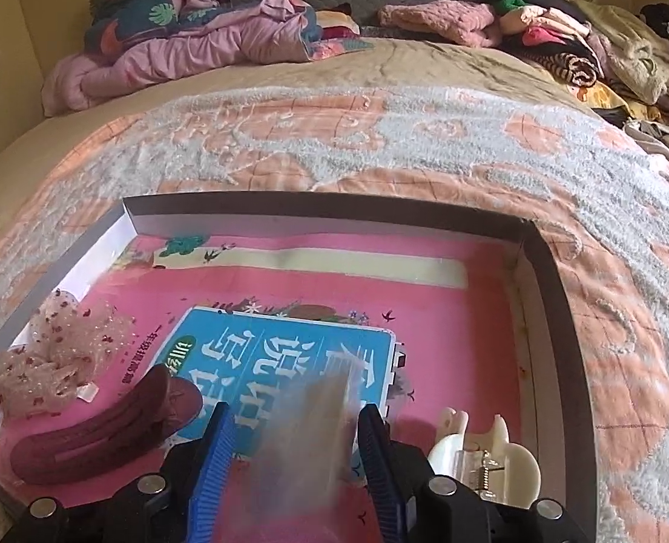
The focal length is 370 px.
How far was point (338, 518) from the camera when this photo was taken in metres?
0.119

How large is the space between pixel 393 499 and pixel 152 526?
53mm

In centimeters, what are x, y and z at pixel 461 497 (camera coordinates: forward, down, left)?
(6.8, 4.8, -2.9)

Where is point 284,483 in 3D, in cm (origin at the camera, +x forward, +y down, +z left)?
(12.1, 7.8, 1.7)

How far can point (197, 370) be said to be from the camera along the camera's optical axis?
0.171 metres

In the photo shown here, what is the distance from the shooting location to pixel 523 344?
0.177 meters

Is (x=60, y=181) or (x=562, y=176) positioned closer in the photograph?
(x=562, y=176)

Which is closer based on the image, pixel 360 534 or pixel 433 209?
pixel 360 534

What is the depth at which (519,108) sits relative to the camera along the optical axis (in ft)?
1.682

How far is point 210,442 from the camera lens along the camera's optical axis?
87 millimetres

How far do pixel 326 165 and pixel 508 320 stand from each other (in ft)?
0.739

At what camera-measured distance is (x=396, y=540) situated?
0.204 ft

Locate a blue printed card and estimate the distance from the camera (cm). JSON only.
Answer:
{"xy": [287, 361], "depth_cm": 17.5}

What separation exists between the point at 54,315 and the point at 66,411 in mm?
64

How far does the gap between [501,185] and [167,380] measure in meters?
0.308

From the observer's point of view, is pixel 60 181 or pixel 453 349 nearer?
pixel 453 349

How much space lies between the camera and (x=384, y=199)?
22.8cm

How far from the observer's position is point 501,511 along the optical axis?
6.7cm

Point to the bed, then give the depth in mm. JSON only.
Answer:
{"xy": [421, 125], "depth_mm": 437}
